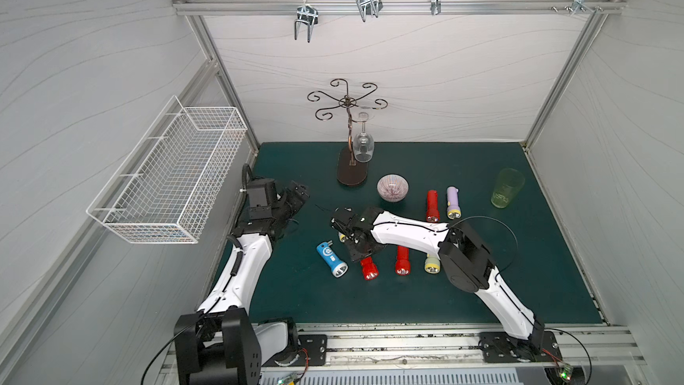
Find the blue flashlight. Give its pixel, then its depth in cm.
(338, 268), 85.4 cm
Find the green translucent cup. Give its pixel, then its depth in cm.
(510, 179), 98.4 cm
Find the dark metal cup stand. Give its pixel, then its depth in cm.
(350, 104), 92.1 cm
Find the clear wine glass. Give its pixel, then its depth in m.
(362, 142), 0.908 m
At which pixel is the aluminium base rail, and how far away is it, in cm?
(585, 349), 68.1 cm
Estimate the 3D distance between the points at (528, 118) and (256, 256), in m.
1.123
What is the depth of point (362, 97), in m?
0.940
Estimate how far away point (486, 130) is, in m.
1.213
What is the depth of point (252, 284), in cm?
50.3
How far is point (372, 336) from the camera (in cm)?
78.3
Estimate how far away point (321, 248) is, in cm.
90.7
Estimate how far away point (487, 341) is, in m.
0.760
